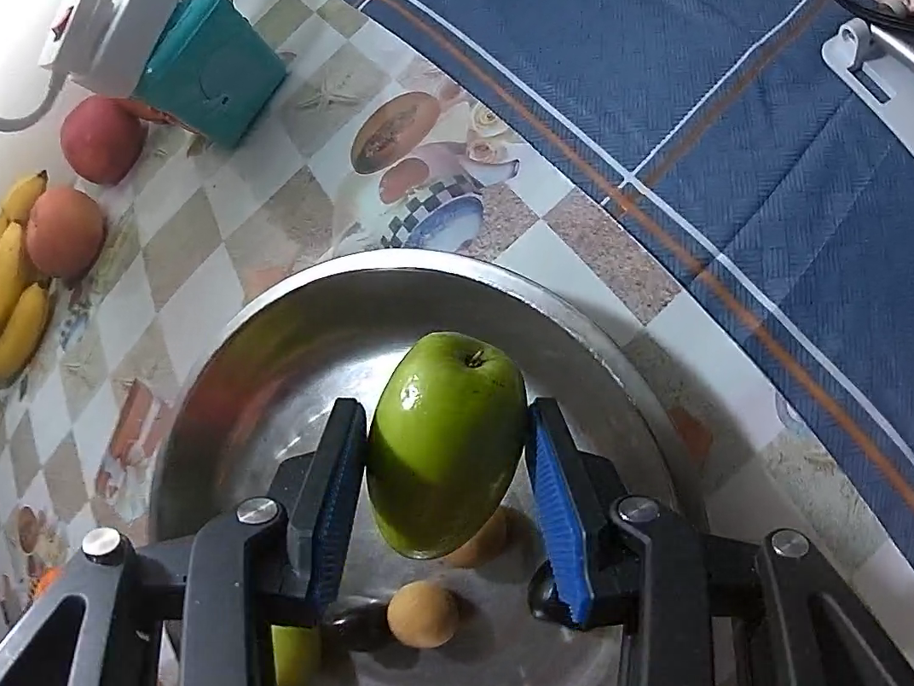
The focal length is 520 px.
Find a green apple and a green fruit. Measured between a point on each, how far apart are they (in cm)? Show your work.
Green apple: pixel (444, 448), depth ≈ 10.1 cm
Green fruit: pixel (293, 645), depth ≈ 16.5 cm
Difference across the image ≈ 12.6 cm
Depth difference = 16.5 − 10.1 = 6.4 cm
Distance = √(difference across the image² + depth difference²) = √(12.6² + 6.4²) = 14.1 cm
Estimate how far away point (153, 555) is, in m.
0.066
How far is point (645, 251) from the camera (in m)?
0.186
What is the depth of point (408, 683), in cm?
16.6
